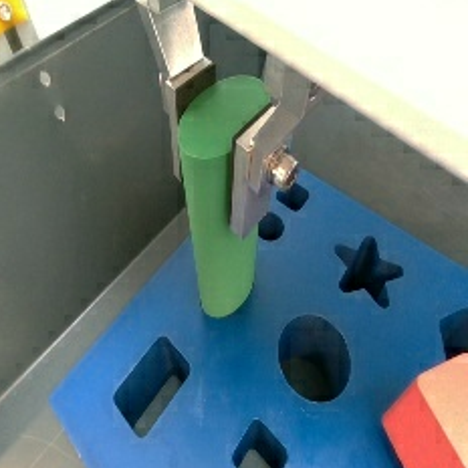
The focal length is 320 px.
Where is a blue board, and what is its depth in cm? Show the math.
Pixel: (235, 398)
Edge pixels: (99, 340), (440, 340)
Size in the image = 440 - 99 = 341 px
Physical size ~ 21.1 cm
Distance = focal length * physical size / size in the image = 320 * 21.1 / 341 = 19.8 cm
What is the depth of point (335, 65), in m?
0.070
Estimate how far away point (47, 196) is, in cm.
22.2
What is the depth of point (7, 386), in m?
0.236
